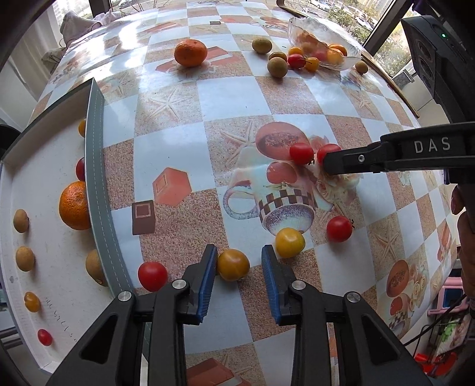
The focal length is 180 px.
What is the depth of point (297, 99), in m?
0.172
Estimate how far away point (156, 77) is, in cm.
15.9
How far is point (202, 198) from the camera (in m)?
0.134
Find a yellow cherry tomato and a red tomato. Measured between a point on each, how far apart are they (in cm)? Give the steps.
Yellow cherry tomato: at (233, 265), depth ≈ 11.0 cm
Red tomato: at (152, 275), depth ≈ 10.2 cm
Gap across the image ≈ 5.3 cm
Depth gap = 11.0 − 10.2 = 0.8 cm
Straight-line distance = √(gap across the image² + depth gap²) = √(5.3² + 0.8²) = 5.4 cm
